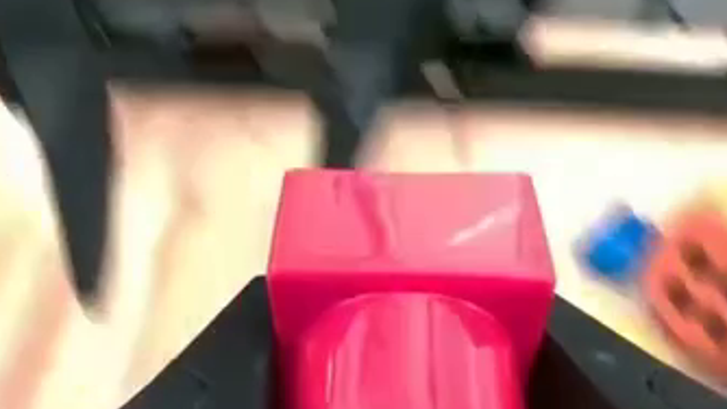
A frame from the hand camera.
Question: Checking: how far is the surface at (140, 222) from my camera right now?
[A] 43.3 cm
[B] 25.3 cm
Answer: A

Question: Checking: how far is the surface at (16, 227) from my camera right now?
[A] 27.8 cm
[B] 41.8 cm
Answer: B

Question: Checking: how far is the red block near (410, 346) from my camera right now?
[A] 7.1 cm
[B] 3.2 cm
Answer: A

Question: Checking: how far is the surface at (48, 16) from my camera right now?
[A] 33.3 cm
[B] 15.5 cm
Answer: B

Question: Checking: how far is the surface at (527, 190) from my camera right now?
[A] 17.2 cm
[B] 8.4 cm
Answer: B

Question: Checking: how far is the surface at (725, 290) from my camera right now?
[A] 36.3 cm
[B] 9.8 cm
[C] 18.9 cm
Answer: A

